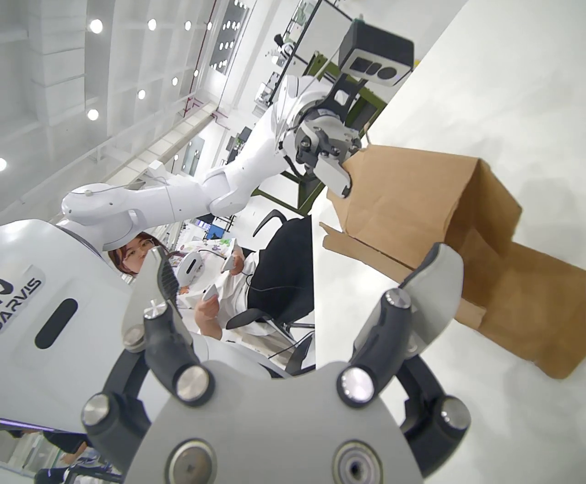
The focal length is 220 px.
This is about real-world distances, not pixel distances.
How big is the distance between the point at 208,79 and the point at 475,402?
703.4 cm

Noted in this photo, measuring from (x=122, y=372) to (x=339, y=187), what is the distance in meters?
0.19

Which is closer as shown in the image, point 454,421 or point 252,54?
point 454,421

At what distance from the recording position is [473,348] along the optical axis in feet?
0.62

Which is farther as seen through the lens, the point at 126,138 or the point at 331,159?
the point at 126,138

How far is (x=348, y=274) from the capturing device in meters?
0.41

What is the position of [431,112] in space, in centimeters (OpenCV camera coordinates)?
(24.1, -19.3, 35.8)

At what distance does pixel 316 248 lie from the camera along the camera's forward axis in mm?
568

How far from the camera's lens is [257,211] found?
4.31 metres

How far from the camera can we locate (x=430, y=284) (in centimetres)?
7.6

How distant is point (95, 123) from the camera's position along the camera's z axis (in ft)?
12.53

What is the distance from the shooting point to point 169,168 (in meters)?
5.36

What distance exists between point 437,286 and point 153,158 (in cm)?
589.9

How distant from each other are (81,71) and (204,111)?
278.3 cm

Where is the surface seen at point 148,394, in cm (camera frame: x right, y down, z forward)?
(-22.8, 27.3, 32.6)

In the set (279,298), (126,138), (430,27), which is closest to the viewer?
(279,298)

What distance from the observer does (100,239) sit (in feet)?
1.39

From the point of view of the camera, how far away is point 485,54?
0.29 m

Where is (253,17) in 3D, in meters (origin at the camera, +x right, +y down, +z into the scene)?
(-0.748, -4.341, 4.355)

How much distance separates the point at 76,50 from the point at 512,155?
5.24 meters

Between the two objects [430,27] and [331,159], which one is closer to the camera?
[331,159]

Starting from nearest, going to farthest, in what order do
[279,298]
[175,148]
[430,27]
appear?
[279,298], [430,27], [175,148]

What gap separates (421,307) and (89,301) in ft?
1.39
